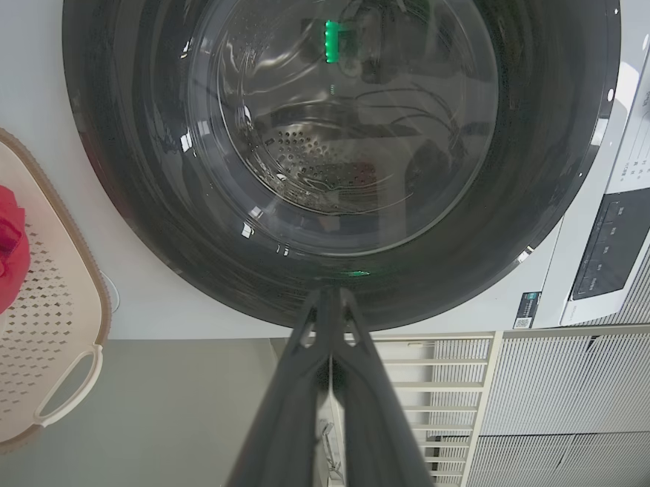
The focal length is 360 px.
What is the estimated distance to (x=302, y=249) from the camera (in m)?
0.425

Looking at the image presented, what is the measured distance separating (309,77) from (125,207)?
235mm

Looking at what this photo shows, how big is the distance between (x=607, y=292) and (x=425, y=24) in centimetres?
41.2

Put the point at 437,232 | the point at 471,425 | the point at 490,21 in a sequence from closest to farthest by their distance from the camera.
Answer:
1. the point at 490,21
2. the point at 437,232
3. the point at 471,425

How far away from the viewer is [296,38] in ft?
1.144

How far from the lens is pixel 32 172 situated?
38.1 cm

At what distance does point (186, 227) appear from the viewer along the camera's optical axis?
0.395 meters

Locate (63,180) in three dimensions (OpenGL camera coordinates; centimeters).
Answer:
(-30.0, 7.3, -41.0)

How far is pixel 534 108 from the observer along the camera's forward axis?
310 mm

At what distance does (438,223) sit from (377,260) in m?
0.079

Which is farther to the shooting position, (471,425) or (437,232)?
(471,425)

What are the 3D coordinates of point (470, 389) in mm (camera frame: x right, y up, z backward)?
(695, -702, -1731)

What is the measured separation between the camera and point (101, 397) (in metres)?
0.641

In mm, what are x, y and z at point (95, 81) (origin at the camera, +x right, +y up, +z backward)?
(-205, 145, -317)

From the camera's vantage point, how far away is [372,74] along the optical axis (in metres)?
0.354

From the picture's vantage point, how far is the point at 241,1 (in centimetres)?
32.6

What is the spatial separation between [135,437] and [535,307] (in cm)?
77.3

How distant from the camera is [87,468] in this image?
59.7 centimetres

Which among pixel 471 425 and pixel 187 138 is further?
pixel 471 425

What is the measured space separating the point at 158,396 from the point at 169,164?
66.1cm

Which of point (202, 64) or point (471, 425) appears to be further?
point (471, 425)

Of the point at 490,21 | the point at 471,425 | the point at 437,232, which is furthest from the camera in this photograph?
the point at 471,425

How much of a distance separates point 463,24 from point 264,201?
0.882 feet
